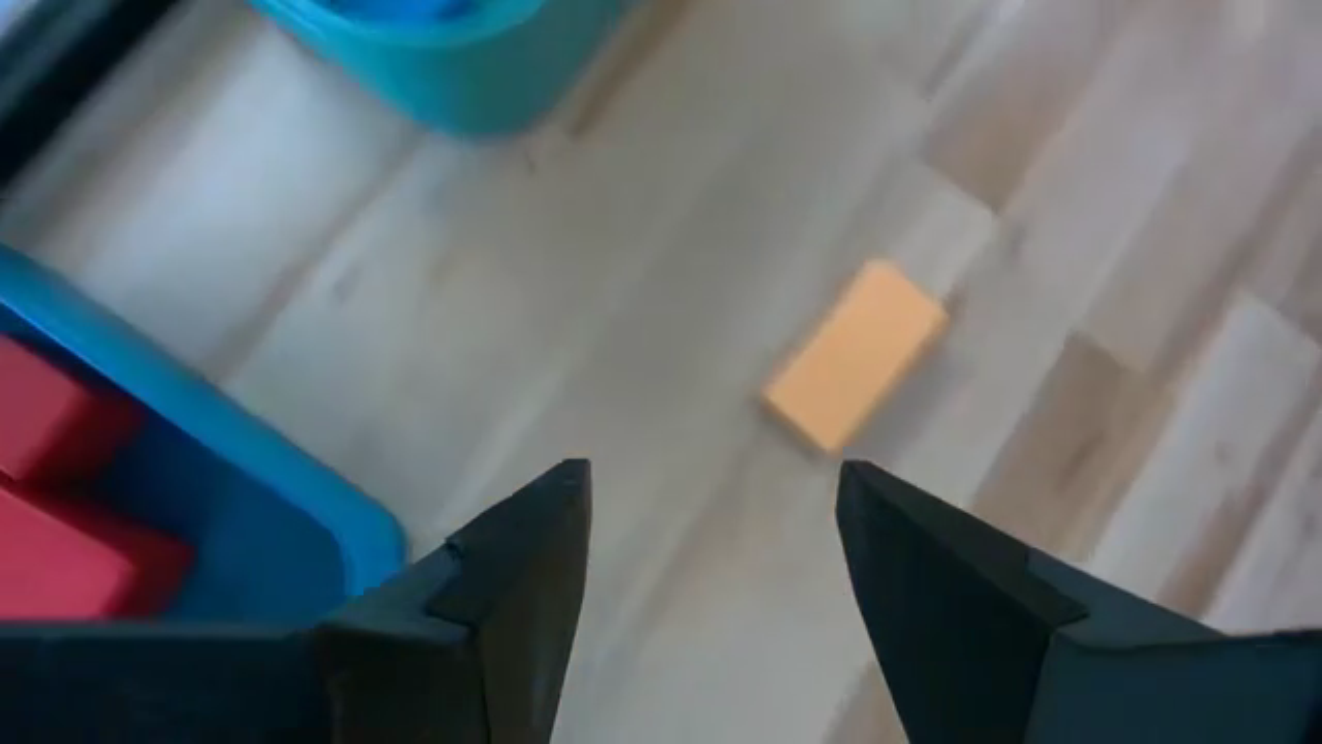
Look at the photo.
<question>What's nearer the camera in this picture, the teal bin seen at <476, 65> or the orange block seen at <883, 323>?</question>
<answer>the teal bin</answer>
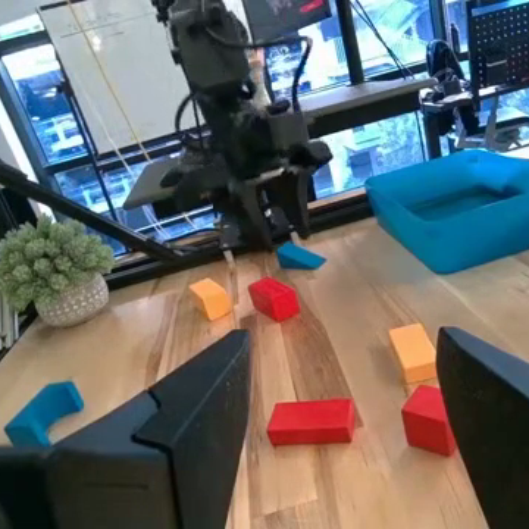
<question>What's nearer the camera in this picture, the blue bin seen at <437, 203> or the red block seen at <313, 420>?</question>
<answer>the red block</answer>
